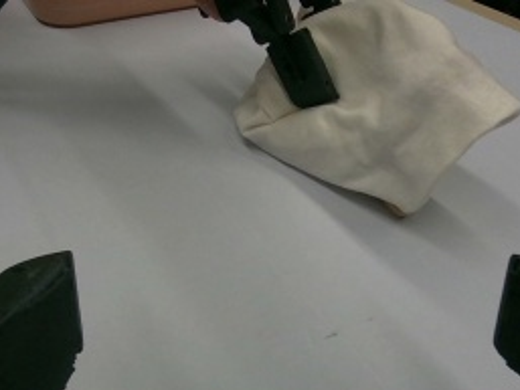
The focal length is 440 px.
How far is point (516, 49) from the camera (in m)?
0.393
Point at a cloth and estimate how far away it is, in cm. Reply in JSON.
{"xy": [387, 112], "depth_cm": 20.7}
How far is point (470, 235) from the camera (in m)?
0.225
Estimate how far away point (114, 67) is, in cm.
32.6
